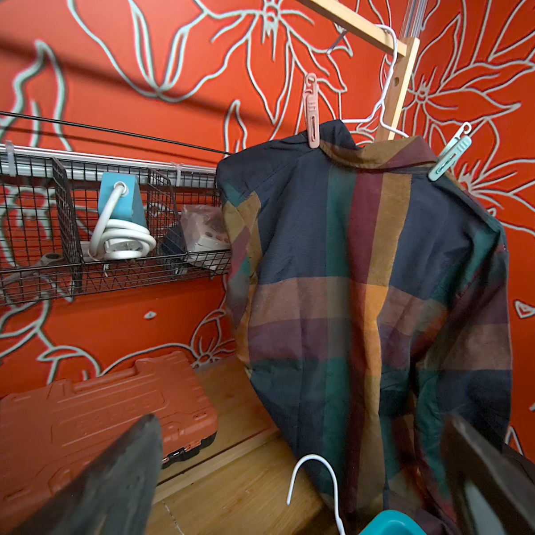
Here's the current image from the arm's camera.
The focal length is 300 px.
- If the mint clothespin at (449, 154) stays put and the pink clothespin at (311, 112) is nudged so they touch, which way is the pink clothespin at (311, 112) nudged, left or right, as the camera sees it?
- Right.
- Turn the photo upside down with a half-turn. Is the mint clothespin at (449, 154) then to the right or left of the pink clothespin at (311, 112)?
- Left.
